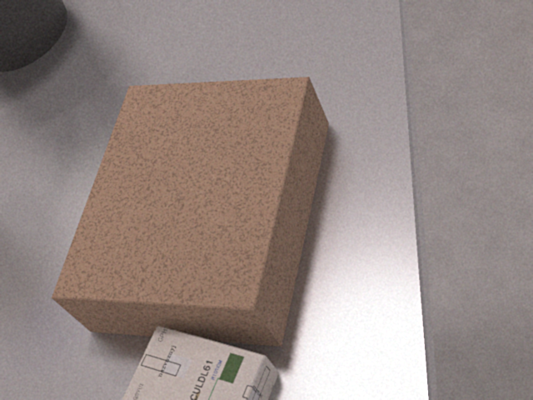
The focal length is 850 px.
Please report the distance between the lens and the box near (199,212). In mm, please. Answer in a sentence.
Looking through the camera, the box near (199,212) is about 528mm away.

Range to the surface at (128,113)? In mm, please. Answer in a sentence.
The range from the camera to the surface at (128,113) is 596mm.

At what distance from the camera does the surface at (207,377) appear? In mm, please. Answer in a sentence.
Judging by eye, the surface at (207,377) is 492mm from the camera.

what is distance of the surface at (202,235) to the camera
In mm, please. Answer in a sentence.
The surface at (202,235) lies at roughly 517mm from the camera.

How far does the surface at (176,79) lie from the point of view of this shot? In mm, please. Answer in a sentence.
Relative to the camera, the surface at (176,79) sits at a depth of 677mm.

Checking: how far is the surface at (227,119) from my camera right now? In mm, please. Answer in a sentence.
The surface at (227,119) is at a depth of 563mm.

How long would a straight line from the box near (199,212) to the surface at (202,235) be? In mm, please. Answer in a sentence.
The vector from the box near (199,212) to the surface at (202,235) has a length of 18mm.

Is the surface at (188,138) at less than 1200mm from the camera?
Yes.

